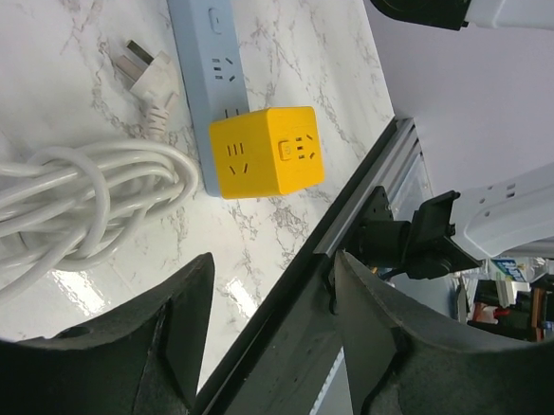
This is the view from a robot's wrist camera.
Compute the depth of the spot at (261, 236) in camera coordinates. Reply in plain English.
From where the picture was taken, the spot at (261, 236) is about 0.362 m away.
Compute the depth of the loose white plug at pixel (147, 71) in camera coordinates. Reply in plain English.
From where the picture was taken, the loose white plug at pixel (147, 71) is about 0.238 m away.
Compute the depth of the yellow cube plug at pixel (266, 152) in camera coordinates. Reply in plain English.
From where the picture was taken, the yellow cube plug at pixel (266, 152) is about 0.250 m away.
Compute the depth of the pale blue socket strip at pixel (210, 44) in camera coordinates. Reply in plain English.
From where the picture was taken, the pale blue socket strip at pixel (210, 44) is about 0.284 m away.
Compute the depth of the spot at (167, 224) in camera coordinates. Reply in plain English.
From where the picture was taken, the spot at (167, 224) is about 0.280 m away.
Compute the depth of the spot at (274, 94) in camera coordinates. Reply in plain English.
From where the picture was taken, the spot at (274, 94) is about 0.385 m away.
